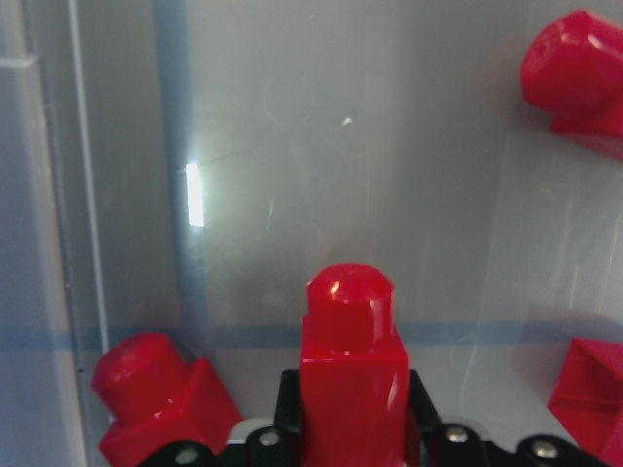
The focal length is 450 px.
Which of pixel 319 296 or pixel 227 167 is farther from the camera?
pixel 227 167

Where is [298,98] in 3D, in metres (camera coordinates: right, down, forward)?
(-0.005, -0.044, 0.146)

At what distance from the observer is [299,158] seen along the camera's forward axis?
15.1 centimetres

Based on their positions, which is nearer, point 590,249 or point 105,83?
point 105,83

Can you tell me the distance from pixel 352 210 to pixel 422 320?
50 mm

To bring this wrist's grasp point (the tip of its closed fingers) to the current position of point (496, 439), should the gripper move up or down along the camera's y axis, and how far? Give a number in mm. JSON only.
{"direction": "down", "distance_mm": 25}

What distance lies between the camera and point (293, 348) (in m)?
0.17

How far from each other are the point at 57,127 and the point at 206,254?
6.3cm

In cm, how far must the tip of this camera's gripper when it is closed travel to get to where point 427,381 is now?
3.5

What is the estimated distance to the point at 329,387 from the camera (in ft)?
0.40

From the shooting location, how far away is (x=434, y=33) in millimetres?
142

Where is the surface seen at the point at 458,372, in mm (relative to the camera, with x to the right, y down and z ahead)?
(56, 53, 174)

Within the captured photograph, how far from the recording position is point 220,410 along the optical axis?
0.504 feet

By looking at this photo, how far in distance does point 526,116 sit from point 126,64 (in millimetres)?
130

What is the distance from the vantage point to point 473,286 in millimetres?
165

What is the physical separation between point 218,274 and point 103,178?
50 mm

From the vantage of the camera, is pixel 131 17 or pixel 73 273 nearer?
pixel 131 17

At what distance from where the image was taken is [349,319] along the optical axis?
0.12 meters

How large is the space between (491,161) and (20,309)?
0.570 feet

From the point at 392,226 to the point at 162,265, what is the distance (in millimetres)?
82

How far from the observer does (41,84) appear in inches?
5.60

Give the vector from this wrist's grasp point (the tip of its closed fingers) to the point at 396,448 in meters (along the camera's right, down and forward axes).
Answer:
(0.011, 0.003, -0.033)

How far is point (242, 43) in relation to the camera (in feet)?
0.46

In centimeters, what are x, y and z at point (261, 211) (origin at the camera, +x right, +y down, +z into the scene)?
(-1.8, -0.8, 15.5)

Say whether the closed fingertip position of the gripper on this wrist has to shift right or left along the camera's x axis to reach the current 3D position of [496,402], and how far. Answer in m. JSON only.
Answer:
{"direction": "right", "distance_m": 0.060}
